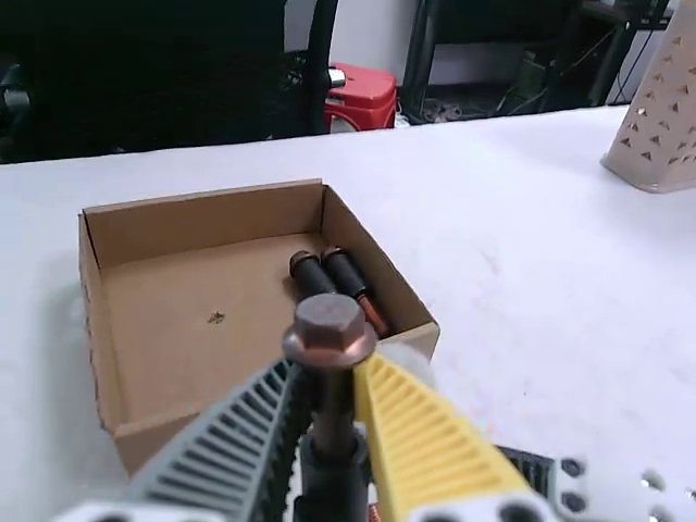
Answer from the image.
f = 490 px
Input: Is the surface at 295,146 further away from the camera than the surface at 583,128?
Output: Nope.
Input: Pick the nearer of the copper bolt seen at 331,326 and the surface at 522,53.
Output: The copper bolt seen at 331,326.
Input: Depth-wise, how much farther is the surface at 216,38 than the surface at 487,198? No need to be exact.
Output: 244 millimeters.
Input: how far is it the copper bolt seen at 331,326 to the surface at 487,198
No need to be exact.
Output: 361 millimeters.
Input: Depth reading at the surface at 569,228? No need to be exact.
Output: 408 millimeters.
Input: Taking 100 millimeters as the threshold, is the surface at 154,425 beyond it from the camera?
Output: Yep.
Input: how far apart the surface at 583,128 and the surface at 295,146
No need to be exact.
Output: 352 millimeters.
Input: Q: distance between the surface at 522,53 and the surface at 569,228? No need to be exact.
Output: 2042 millimeters.
